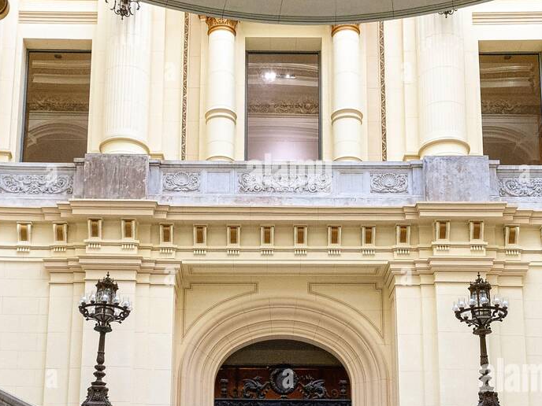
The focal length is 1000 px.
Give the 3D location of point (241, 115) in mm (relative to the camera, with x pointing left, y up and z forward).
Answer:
(604, 1799, 20484)

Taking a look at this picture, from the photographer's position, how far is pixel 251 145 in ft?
68.1

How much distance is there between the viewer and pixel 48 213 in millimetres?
18044

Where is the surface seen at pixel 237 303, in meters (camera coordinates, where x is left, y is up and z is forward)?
(0.62, -1.88, 18.67)

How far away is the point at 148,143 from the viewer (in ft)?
63.6

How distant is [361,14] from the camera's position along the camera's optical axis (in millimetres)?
8189

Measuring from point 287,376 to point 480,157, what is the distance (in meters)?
5.67

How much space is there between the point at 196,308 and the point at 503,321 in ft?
18.5

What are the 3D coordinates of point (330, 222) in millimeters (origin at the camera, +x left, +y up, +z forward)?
(-1073, -349, 17981)

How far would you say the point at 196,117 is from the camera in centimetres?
2031

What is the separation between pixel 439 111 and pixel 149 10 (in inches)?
237

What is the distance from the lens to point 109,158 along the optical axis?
59.4 ft

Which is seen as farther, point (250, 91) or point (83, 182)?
point (250, 91)

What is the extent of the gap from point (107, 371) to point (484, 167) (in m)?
7.59

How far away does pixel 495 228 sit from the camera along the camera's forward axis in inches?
713

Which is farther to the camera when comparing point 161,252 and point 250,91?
point 250,91

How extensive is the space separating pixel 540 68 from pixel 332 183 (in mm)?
5861

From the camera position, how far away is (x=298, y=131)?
2085 centimetres

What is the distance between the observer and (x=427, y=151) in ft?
62.2

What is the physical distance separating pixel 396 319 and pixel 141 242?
15.6 feet
